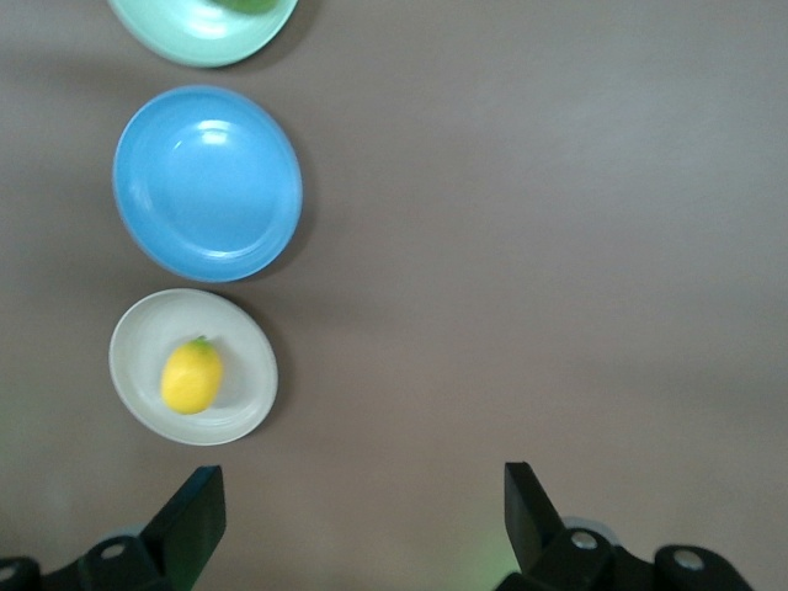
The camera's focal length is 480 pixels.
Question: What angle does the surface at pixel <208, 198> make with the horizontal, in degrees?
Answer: 1°

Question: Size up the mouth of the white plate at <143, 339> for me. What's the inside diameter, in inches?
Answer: 7.4 inches

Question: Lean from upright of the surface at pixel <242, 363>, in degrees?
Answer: 84°

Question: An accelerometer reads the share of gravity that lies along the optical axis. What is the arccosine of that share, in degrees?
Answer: 16°

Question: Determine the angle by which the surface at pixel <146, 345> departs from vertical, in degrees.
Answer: 75°

